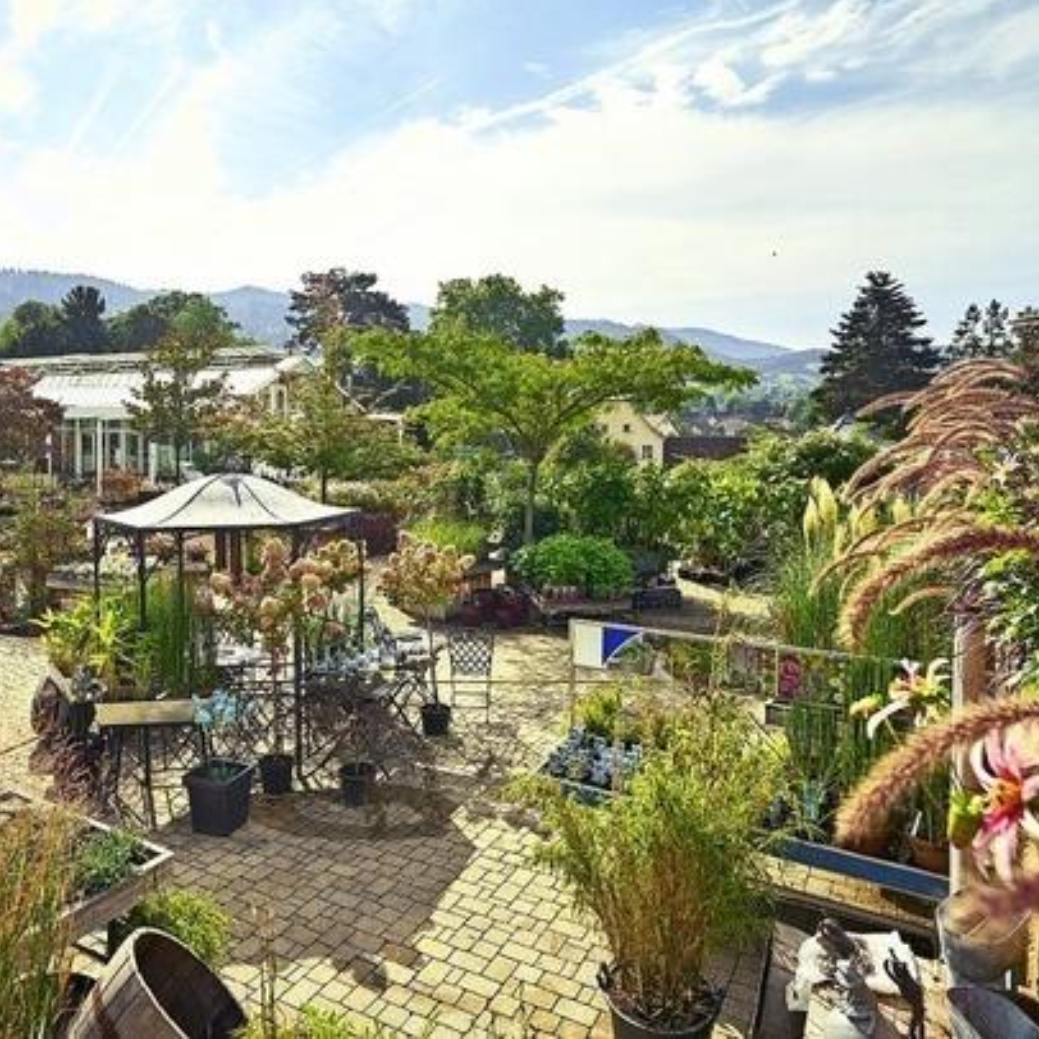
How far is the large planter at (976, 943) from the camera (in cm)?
300.6
